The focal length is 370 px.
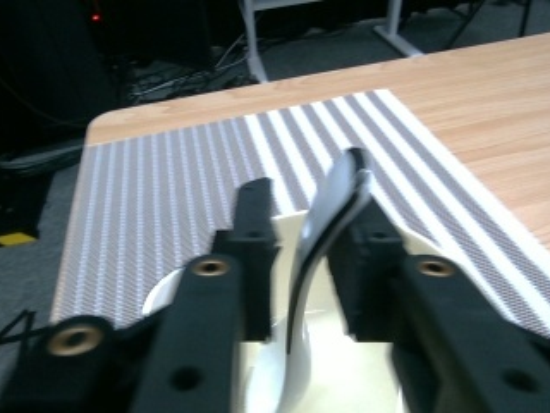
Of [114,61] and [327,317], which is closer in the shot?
[327,317]

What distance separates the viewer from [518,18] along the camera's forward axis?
6.843 ft

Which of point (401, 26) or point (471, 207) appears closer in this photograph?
point (471, 207)

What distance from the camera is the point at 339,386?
0.593 feet

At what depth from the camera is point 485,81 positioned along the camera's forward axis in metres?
0.385

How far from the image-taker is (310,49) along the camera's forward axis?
2.029m

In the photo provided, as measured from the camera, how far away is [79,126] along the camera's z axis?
1.489 m

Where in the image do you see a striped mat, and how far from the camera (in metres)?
(165,191), 0.295 metres

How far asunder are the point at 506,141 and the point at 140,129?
0.329m

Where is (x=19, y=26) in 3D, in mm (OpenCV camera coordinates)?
(-839, -591, 1205)

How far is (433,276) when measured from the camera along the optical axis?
71 millimetres

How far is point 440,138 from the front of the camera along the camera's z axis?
1.054 ft

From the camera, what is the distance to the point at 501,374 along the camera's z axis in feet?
0.163

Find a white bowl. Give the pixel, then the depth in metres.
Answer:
(334, 363), 0.188 metres

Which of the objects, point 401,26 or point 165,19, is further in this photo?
point 401,26

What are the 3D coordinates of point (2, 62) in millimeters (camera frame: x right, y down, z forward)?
(-957, -505, 1287)

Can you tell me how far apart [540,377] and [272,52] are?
217.1 cm

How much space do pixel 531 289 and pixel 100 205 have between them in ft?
0.974

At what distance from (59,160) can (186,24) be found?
774 millimetres
